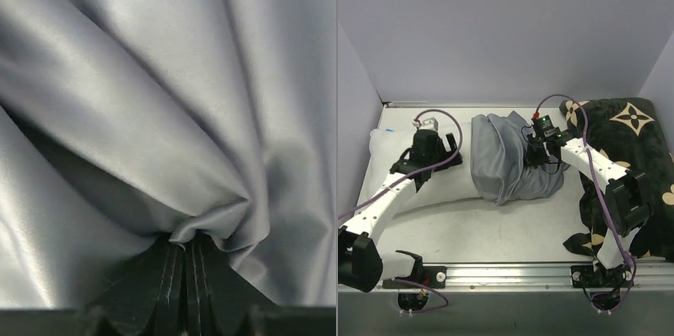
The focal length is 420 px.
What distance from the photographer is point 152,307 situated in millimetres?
78

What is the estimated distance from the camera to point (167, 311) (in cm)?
8.0

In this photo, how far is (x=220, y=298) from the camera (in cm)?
8.2

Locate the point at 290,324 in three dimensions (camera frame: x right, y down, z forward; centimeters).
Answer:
(1.0, 1.2, 3.2)

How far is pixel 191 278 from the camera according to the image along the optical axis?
10.1cm

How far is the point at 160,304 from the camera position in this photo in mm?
81

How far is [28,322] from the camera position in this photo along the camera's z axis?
33mm

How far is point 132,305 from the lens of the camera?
0.259ft

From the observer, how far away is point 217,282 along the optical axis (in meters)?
0.09

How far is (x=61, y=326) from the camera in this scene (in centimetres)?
3.3
